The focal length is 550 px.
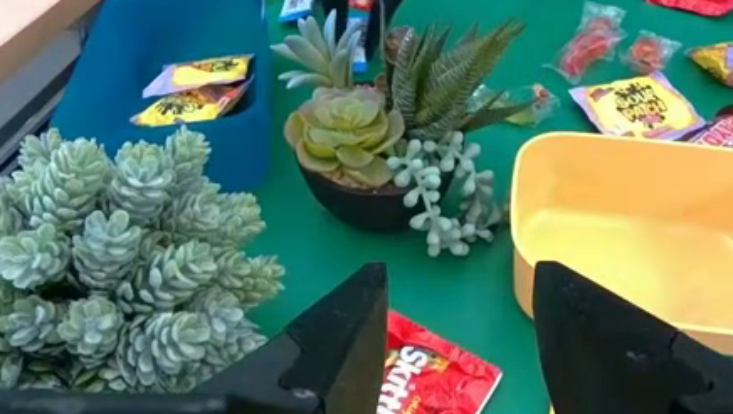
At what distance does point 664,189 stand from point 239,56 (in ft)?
1.114

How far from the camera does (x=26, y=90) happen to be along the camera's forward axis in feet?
1.717

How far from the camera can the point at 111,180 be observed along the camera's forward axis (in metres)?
0.199

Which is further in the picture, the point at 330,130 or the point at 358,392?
the point at 330,130

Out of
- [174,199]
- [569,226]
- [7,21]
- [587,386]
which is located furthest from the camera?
[7,21]

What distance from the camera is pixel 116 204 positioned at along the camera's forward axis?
0.195 meters

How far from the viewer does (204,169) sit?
35.1 cm

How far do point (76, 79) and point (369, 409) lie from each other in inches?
14.03

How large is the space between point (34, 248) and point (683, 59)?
0.478m

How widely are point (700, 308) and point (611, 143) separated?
0.101 metres

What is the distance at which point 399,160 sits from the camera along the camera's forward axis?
289mm

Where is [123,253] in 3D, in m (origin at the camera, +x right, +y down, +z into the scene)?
(-0.079, 0.015, 0.181)

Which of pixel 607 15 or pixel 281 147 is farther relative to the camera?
pixel 607 15

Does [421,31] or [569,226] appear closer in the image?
[569,226]

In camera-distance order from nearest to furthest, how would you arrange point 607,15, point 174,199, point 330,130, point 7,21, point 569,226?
point 174,199, point 330,130, point 569,226, point 607,15, point 7,21

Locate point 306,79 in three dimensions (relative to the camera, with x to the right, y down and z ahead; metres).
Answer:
(-0.035, -0.075, 0.323)

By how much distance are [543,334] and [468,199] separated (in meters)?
0.216

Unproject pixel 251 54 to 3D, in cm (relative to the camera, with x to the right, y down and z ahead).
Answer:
(-10.1, -13.5, 48.4)

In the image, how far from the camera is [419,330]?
0.949 ft

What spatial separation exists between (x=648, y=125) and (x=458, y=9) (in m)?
0.221

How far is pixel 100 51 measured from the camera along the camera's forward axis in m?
0.402

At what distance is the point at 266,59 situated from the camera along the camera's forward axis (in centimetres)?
38.5

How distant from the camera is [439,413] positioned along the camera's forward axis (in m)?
0.259
